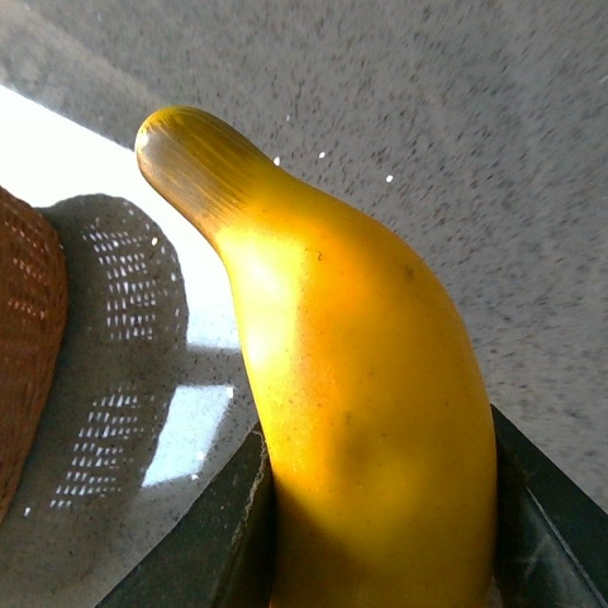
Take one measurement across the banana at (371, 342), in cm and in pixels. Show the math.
Actual span ≈ 3.5 cm
Endpoints: (250, 379), (459, 316)
Span in the image = √((459 - 250)² + (379 - 316)²) = 218 px
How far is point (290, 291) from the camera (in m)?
0.076
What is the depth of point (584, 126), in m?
0.207
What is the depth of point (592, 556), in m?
0.062
